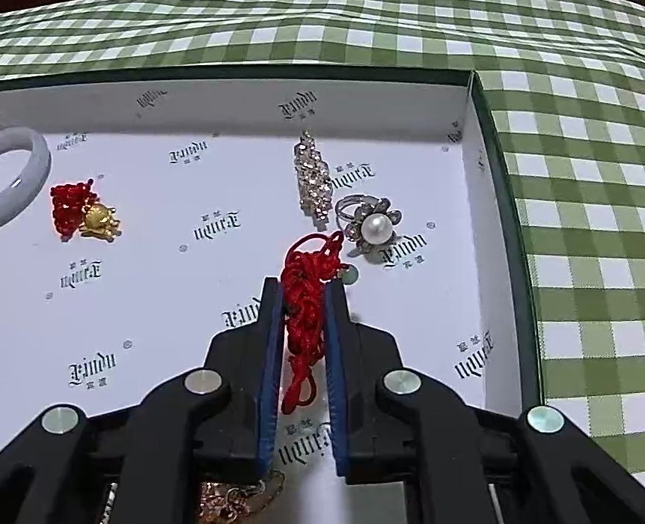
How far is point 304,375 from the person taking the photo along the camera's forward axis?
0.128 metres

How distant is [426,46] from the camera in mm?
239

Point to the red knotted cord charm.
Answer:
[304, 296]

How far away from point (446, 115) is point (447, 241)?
6.0 cm

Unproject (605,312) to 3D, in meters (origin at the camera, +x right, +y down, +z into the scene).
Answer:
(0.105, 0.023, 0.149)

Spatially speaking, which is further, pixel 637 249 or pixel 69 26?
pixel 69 26

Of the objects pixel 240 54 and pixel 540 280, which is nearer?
pixel 540 280

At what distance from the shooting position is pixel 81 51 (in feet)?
0.933

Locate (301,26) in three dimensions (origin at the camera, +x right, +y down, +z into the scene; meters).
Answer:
(-0.012, -0.138, 0.248)

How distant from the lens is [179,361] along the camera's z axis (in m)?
0.148

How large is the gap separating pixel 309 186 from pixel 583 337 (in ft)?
0.399

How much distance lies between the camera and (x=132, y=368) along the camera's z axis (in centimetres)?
14.7

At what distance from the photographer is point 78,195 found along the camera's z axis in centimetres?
18.0

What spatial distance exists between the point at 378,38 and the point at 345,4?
111mm

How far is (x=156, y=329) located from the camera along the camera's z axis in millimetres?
155

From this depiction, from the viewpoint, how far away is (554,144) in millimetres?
200

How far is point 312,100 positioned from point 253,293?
91mm

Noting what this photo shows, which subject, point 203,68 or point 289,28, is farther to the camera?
point 289,28
